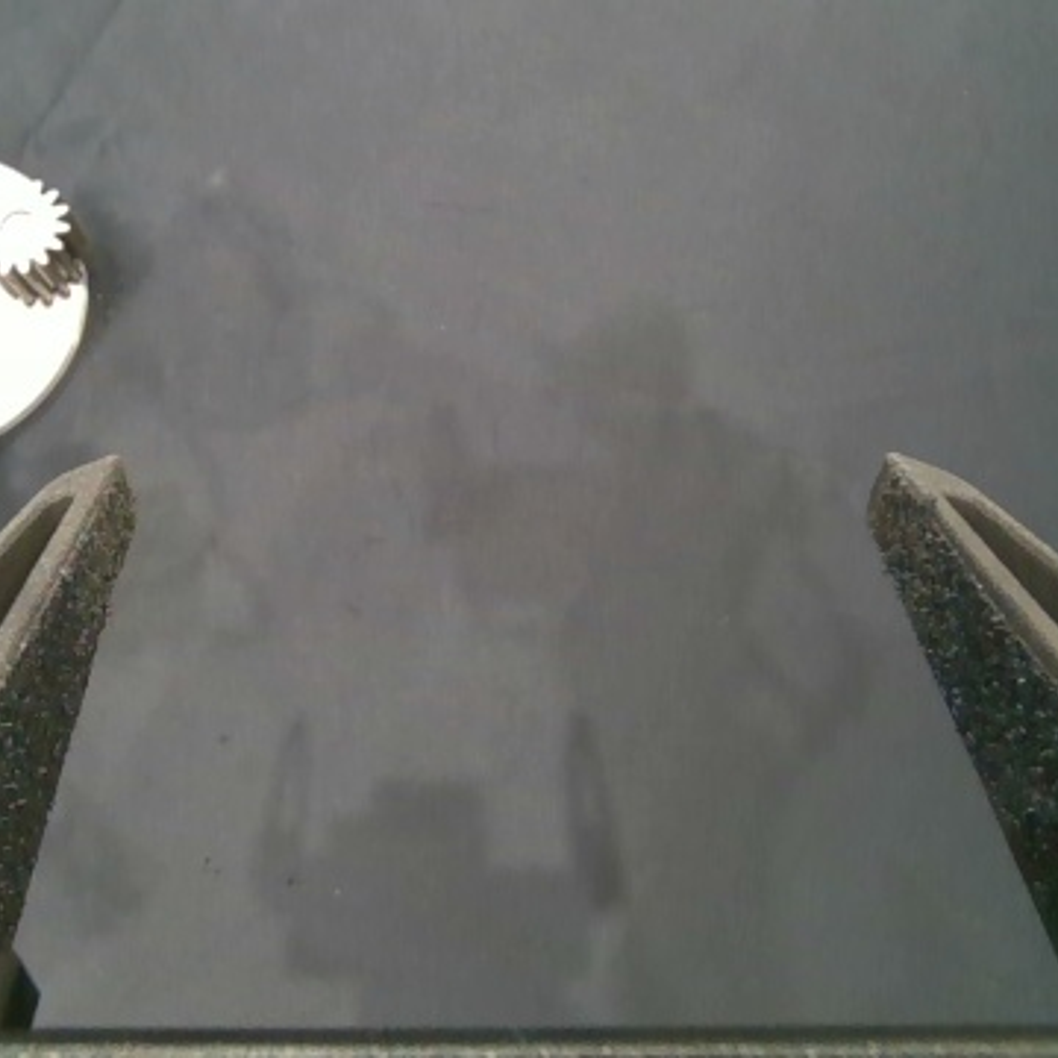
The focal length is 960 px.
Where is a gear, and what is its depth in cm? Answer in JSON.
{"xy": [30, 251], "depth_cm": 39.0}
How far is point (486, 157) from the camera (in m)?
0.423
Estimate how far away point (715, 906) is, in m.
0.349
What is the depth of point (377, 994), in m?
0.343
